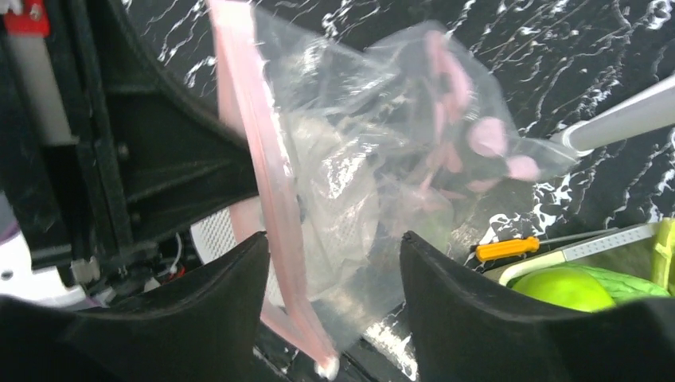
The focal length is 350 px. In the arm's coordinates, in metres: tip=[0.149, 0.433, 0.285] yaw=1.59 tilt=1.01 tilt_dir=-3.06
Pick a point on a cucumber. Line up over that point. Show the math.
Cucumber: at (626, 286)
Where the gripper would land: (358, 239)
Offset right in the image ≈ 0.242 m
Offset up in the image ≈ -0.045 m
Image right, in the arm's axes = (cos(yaw), sin(yaw)) = (cos(1.59), sin(1.59)) = (-0.019, 1.000)
Image up, in the arm's axes = (-sin(yaw), cos(yaw)) = (-1.000, -0.019)
Move = offset right × image right + offset up × image up = 0.242 × (-0.019, 1.000) + (-0.045) × (-1.000, -0.019) = (0.040, 0.243) m
New position = tip + move = (0.149, 0.433) + (0.040, 0.243) = (0.189, 0.676) m
Length of the move = √(0.040² + 0.243²) = 0.246 m
Lined up before moving (within 0.02 m)? 0.246 ≥ 0.02, so no
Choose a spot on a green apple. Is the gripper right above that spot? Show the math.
Green apple: at (563, 286)
Where the gripper would land: (358, 239)
Offset right in the image ≈ 0.168 m
Offset up in the image ≈ -0.040 m
Image right, in the arm's axes = (cos(yaw), sin(yaw)) = (cos(1.59), sin(1.59)) = (-0.019, 1.000)
Image up, in the arm's axes = (-sin(yaw), cos(yaw)) = (-1.000, -0.019)
Move = offset right × image right + offset up × image up = 0.168 × (-0.019, 1.000) + (-0.040) × (-1.000, -0.019) = (0.037, 0.169) m
New position = tip + move = (0.149, 0.433) + (0.037, 0.169) = (0.186, 0.602) m
Length of the move = √(0.037² + 0.169²) = 0.173 m
Lined up (within 0.02 m)? 0.173 ≥ 0.02, so no
